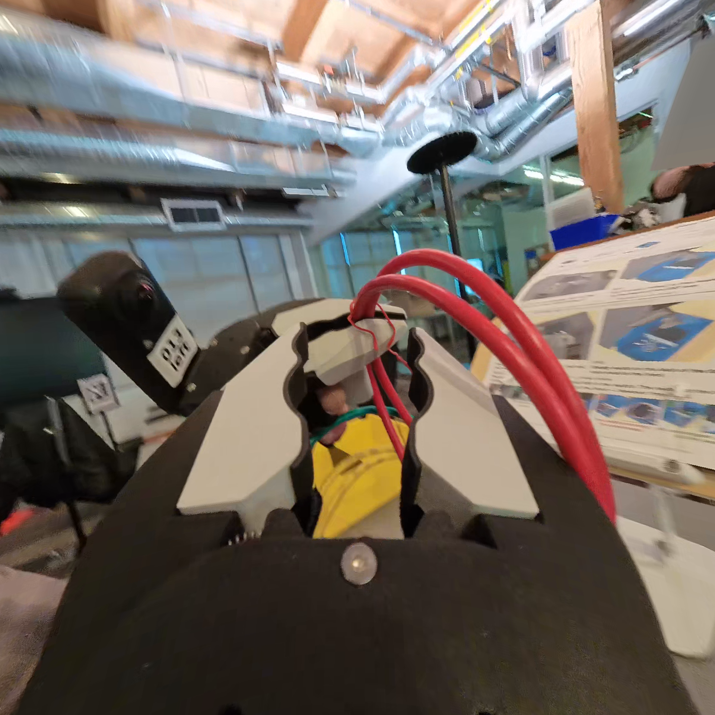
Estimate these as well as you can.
Prompt: What is the depth value of point (x=690, y=587)?
Response: It's about 33cm away.

Prompt: What is the depth value of point (x=572, y=187)?
Response: It's about 366cm away.

Prompt: What is the depth value of point (x=225, y=77)?
Response: It's about 233cm away.

Prompt: What is the depth value of point (x=514, y=660)?
Response: It's about 4cm away.

